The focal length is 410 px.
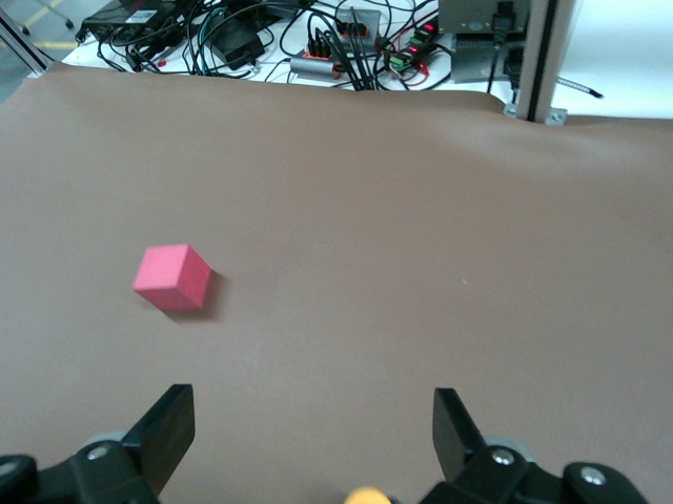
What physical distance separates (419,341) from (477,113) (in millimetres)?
351

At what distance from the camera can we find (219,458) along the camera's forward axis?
40.6 cm

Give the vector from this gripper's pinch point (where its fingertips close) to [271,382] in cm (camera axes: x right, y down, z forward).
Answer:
(-6.2, 7.3, 27.2)

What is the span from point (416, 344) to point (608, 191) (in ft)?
0.94

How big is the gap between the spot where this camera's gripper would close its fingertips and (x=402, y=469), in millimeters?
247

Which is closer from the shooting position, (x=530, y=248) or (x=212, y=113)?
(x=530, y=248)

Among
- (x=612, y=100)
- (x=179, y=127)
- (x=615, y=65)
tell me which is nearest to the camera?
(x=612, y=100)

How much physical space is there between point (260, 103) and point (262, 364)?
478 mm

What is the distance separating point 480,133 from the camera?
0.56m

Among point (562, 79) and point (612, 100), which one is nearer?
point (612, 100)

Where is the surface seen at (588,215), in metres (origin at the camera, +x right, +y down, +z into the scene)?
(0.280, -0.046, 0.455)

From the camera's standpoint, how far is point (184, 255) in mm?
483

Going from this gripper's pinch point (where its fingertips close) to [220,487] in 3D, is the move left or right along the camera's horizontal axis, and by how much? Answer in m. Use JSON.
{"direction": "left", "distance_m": 0.105}

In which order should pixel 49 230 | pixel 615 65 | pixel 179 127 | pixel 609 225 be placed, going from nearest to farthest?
pixel 609 225 < pixel 615 65 < pixel 49 230 < pixel 179 127

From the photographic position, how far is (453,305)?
1.432 ft

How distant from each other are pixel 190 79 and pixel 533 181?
0.69 meters

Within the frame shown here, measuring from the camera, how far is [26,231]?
0.68 meters

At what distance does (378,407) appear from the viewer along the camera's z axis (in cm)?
39.7

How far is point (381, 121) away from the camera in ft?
2.03

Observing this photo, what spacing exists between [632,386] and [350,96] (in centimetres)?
54.9

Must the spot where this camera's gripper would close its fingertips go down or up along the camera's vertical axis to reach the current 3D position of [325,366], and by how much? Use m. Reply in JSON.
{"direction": "down", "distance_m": 0.055}

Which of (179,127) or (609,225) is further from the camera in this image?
(179,127)

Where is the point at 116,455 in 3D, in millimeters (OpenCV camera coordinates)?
(-57, 51, 103)

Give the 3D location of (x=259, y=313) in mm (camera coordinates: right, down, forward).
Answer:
(-96, 68, 486)

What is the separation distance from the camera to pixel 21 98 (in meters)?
0.95

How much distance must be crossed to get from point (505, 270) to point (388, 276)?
0.420 feet

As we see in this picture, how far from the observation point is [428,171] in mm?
545
